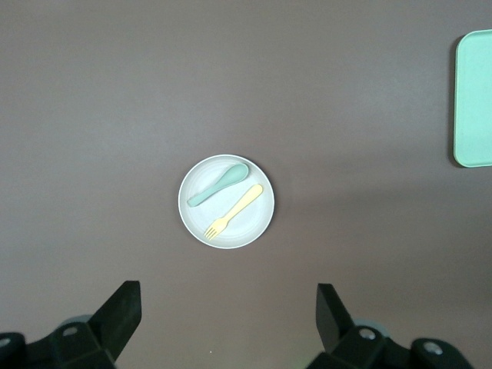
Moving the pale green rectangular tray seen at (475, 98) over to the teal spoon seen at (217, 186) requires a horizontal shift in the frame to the left.
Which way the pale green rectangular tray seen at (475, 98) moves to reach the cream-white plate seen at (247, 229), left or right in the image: left.
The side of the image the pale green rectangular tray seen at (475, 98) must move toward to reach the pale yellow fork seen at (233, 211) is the left.
